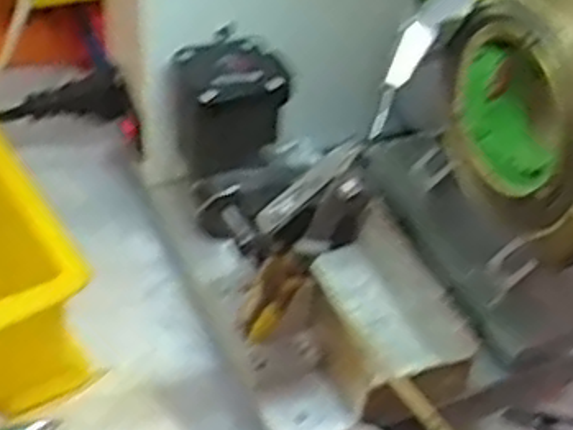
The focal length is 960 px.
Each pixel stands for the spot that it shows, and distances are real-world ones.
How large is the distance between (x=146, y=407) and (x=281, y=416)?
0.060 metres

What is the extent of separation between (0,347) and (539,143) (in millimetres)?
246

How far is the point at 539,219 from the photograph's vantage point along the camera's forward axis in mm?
359

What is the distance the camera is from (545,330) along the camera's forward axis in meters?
0.425

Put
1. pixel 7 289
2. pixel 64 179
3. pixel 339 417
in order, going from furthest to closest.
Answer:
pixel 64 179
pixel 7 289
pixel 339 417

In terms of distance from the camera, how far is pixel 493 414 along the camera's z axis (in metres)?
0.438

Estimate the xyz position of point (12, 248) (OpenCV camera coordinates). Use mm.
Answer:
(-134, 17, 473)

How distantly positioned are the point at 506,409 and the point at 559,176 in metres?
0.141

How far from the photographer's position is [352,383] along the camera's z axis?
412 millimetres

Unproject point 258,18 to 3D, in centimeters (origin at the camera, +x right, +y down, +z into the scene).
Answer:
(-1.5, -10.8, 54.0)

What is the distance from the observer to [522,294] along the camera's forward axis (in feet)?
1.398

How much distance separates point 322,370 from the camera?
42.0 cm

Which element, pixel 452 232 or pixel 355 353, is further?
pixel 452 232

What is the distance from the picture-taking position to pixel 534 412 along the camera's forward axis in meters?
0.436

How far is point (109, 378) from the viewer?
16.83 inches

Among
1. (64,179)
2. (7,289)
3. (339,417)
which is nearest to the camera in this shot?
(339,417)

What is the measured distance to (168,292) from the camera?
0.473 m

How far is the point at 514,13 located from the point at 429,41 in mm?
32

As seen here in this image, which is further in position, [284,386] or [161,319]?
[161,319]

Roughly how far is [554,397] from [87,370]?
215 mm

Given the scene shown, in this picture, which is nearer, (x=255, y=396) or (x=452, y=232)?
(x=255, y=396)

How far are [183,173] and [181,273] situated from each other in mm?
49

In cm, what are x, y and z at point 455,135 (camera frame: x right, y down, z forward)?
(7.0, -3.3, 40.0)
